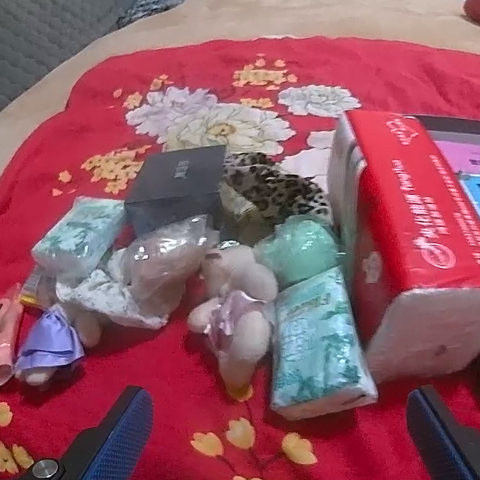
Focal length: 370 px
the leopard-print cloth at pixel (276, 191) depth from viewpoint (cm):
24.6
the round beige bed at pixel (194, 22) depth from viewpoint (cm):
83.0
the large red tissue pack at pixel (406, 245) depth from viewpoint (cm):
17.0
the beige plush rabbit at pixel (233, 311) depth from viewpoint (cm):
20.0
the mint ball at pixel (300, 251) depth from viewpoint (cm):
21.8
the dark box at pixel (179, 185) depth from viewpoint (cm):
25.6
